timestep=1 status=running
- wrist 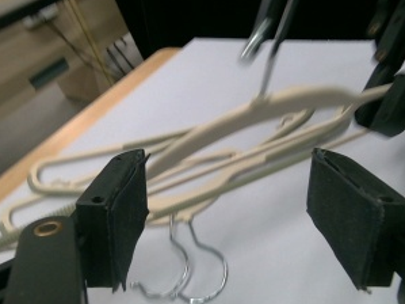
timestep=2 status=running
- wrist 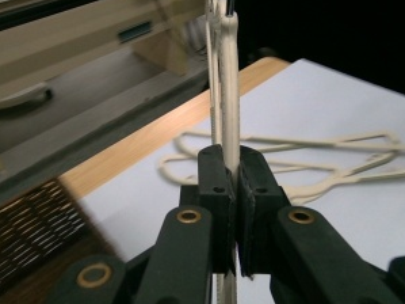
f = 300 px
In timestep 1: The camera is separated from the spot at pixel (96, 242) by 72 mm.
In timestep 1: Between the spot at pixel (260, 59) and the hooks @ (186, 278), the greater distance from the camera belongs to the spot at pixel (260, 59).
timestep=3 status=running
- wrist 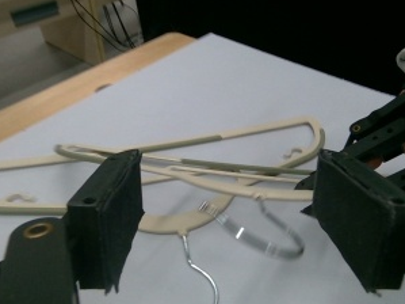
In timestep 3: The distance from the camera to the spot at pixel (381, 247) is 70 mm.
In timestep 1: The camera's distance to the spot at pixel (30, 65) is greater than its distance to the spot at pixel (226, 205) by 1033 mm.
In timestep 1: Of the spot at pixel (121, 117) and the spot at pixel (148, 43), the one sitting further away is the spot at pixel (148, 43).
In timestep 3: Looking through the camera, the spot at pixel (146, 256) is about 255 mm away.
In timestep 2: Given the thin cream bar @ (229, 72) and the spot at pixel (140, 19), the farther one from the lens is the spot at pixel (140, 19).
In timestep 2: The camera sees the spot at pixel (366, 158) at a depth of 489 mm.
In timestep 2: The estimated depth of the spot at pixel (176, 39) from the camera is 1738 mm.
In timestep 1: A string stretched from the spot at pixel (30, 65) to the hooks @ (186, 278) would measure 1415 mm.
